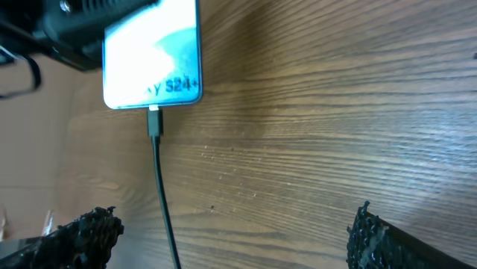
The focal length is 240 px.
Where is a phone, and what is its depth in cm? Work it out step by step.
Location: (151, 45)
Edges: (102, 56), (200, 52)
Size in the image = √((200 − 102)² + (56 − 52)²) = 98 px
Actual size ≈ 7.4 cm
Depth = focal length × actual size ÷ size in the image = 240 × 7.4 ÷ 98 = 18.1 cm
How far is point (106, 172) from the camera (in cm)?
52.5
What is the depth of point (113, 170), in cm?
50.3
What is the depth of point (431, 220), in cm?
15.8
